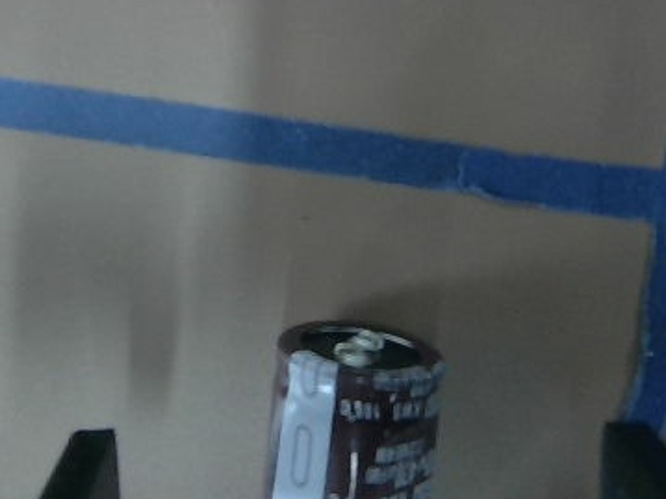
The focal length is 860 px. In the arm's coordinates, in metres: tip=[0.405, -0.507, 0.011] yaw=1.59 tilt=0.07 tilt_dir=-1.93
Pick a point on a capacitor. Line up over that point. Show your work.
Capacitor: at (357, 468)
Spot straight below the gripper: (353, 452)
Offset right in the image ≈ 0.000 m
Offset up in the image ≈ 0.006 m
Image right, in the arm's axes = (cos(yaw), sin(yaw)) = (cos(1.59), sin(1.59)) = (-0.019, 1.000)
Image up, in the arm's axes = (-sin(yaw), cos(yaw)) = (-1.000, -0.019)
Move = offset right * image right + offset up * image up = 0.000 * (-0.019, 1.000) + 0.006 * (-1.000, -0.019) = (-0.006, 0.000) m
Target = tip + move = (0.405, -0.507) + (-0.006, 0.000) = (0.399, -0.507) m
Distance to move = sqrt((-0.006)^2 + 0.000^2) = 0.006 m
Lined up to begin with (within 0.02 m)? 0.006 < 0.02, so yes
